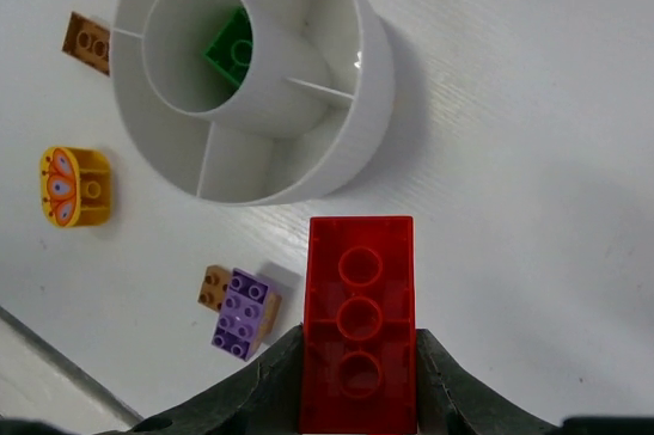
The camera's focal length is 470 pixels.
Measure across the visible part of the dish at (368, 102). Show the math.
True size ~ 15.8 cm
Opposite edges: (116, 99), (393, 99)
Apparent size = 393 - 116 = 277 px
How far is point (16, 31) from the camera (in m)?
0.385
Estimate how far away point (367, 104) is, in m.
0.240
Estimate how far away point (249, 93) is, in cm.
22.0
